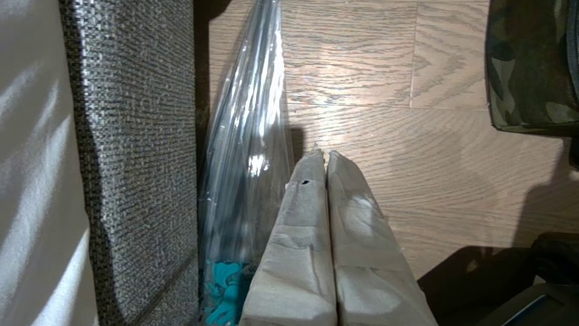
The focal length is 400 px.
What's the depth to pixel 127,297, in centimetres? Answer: 25.6cm
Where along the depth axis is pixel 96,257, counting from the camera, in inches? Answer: 9.1in
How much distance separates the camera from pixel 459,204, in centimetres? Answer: 54.4cm
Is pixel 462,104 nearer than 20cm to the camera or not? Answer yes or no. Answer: no
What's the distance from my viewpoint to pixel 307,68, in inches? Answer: 20.8in
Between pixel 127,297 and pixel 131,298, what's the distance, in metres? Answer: 0.006m
